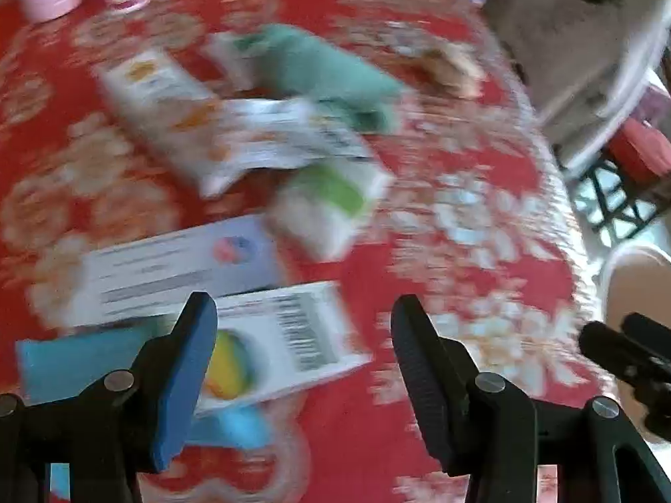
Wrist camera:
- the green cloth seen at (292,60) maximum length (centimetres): 13.2
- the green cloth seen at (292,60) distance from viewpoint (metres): 0.279
